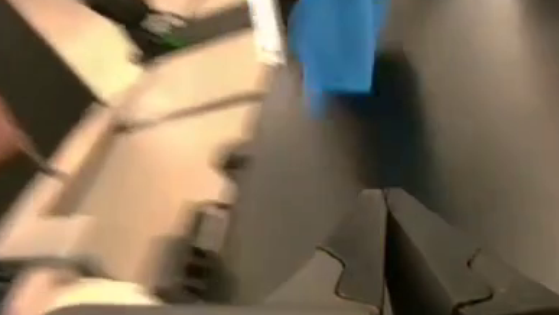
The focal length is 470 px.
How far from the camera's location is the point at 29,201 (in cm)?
228.8

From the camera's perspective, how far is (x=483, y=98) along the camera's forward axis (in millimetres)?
380

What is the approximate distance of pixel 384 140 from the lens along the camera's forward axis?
0.40 metres

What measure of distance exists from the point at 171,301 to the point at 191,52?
0.47 meters

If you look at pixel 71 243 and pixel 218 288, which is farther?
pixel 71 243

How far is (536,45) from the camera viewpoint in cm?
39.3

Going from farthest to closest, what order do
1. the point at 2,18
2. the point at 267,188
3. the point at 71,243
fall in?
the point at 2,18 > the point at 71,243 > the point at 267,188

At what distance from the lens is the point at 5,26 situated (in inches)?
94.28

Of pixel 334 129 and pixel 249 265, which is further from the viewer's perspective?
pixel 334 129

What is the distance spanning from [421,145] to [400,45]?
0.15 m

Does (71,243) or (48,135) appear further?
(48,135)

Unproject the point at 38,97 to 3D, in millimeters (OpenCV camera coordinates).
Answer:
(-1205, -308, 2491)

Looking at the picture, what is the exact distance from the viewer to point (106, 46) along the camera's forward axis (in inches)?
129.34

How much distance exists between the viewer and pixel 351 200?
37.4 centimetres

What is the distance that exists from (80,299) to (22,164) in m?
1.79

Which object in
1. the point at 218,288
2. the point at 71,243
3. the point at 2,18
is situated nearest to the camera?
the point at 218,288

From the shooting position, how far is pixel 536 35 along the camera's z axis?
1.319ft

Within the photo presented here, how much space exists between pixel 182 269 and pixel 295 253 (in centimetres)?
8.2

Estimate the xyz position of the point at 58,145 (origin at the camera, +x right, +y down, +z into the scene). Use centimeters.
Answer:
(-112.6, -6.9, 254.9)

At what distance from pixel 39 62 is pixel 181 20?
208.3 cm

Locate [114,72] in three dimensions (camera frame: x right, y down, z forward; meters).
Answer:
(-0.998, -0.523, 2.973)

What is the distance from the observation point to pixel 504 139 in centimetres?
34.2

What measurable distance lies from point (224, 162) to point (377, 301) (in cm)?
44.1
